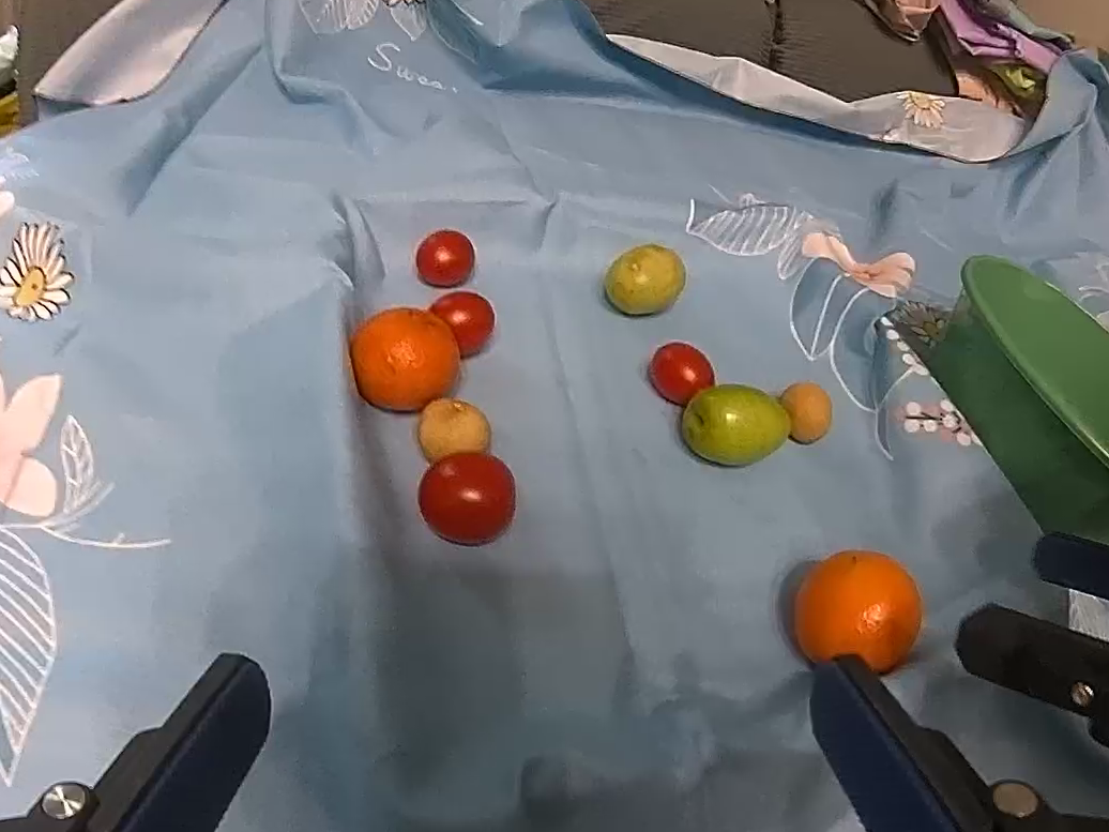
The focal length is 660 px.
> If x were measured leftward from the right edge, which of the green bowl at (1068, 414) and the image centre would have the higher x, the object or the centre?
The centre.
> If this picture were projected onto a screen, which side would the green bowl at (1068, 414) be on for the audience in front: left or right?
Right.
